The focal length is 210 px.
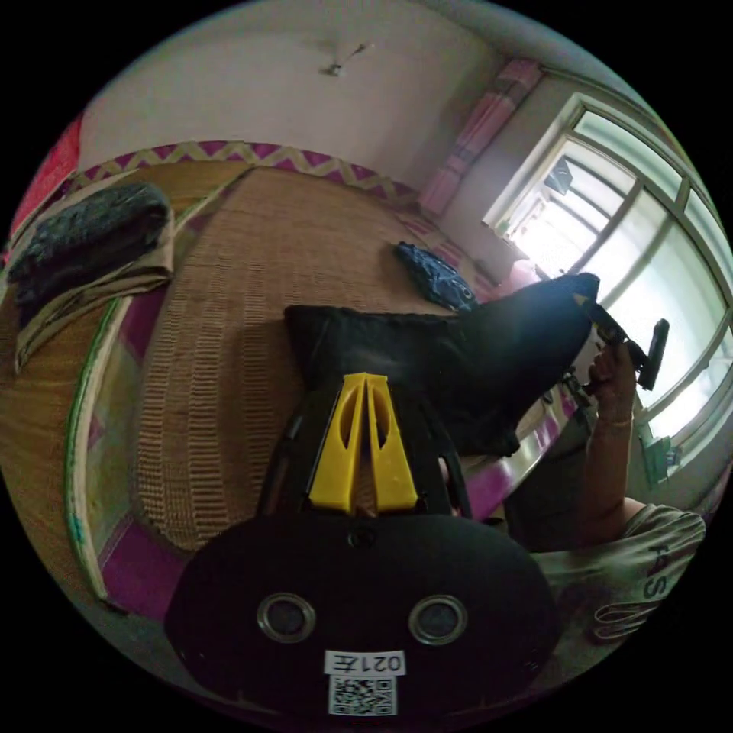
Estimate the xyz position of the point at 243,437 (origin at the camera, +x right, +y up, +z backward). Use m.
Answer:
(-0.174, -0.089, -0.255)

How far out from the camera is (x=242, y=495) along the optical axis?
21.4 cm

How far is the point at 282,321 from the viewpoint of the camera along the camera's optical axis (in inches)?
15.52

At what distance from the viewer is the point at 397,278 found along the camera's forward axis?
721 millimetres

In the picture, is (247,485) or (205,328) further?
(205,328)

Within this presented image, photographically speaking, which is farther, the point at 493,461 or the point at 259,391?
the point at 493,461

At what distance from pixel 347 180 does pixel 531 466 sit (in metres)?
2.611

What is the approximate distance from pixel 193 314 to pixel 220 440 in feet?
0.798

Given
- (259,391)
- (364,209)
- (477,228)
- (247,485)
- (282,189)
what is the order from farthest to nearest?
(477,228)
(364,209)
(282,189)
(259,391)
(247,485)

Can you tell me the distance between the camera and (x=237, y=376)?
0.973 ft

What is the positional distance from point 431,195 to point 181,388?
2551mm

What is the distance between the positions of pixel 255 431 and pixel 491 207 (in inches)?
91.96

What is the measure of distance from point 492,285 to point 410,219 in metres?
0.922

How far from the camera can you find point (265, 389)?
306mm

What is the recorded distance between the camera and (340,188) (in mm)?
1443

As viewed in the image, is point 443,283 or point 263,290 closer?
point 263,290

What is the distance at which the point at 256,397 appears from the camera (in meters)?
0.293

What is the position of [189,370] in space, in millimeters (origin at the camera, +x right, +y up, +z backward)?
(-279, 1, -262)

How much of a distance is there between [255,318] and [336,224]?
28.58 inches

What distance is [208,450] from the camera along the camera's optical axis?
22.3cm

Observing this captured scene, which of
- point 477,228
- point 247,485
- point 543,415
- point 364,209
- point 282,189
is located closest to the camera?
point 247,485

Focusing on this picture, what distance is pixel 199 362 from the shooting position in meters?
0.276

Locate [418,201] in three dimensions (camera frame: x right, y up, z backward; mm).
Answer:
(519, 1846, -1897)
